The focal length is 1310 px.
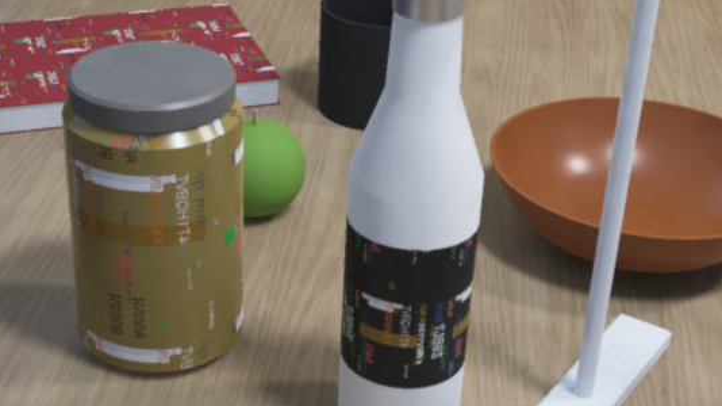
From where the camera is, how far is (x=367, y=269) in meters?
0.58

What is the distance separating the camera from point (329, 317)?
28.54 inches

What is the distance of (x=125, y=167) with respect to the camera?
0.61 m

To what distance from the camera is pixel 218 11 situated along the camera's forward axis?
106.4 centimetres

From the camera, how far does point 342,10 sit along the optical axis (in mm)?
964

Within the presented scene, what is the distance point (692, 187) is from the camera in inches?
33.53

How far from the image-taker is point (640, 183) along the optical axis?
863 millimetres

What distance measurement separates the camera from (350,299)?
600mm

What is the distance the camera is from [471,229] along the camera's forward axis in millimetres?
580
